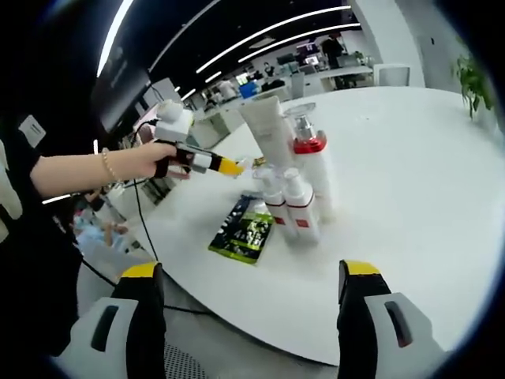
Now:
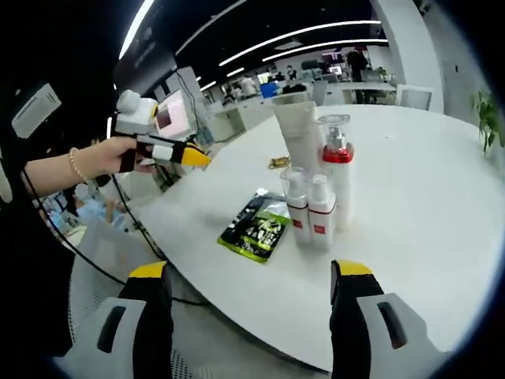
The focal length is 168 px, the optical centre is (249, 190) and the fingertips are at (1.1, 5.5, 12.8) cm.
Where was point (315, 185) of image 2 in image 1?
[287, 180]
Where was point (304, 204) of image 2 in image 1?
[282, 200]
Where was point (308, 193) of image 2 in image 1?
[283, 188]
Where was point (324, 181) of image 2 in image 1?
[296, 174]
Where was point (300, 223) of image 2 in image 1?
[282, 219]
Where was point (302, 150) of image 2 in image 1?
[274, 146]
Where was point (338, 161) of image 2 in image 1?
[310, 151]
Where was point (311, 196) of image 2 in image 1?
[286, 191]
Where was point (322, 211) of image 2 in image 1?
[299, 204]
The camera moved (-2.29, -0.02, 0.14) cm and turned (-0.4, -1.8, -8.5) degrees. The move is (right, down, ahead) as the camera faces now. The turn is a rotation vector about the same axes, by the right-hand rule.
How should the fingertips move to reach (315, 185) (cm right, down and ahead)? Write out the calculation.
Match in image 1: (287, 180)
Lens distortion: too large to triangulate
Estimated depth ≈ 16.4 cm
Right of the camera ≈ 6.8 cm
Down from the camera ≈ -0.5 cm
Offset = (right, down, depth) - fingertips = (6.8, -0.5, 16.4) - (1.1, 5.5, 12.8) = (5.7, -6.0, 3.6) cm
Would the fingertips close on that exact spot? no
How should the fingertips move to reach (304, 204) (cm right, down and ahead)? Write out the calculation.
Match in image 1: (282, 200)
Lens distortion: too large to triangulate
Estimated depth ≈ 18.6 cm
Right of the camera ≈ 6.4 cm
Down from the camera ≈ 1.6 cm
Offset = (right, down, depth) - fingertips = (6.4, 1.6, 18.6) - (1.1, 5.5, 12.8) = (5.3, -3.9, 5.8) cm
Would the fingertips close on that exact spot? no
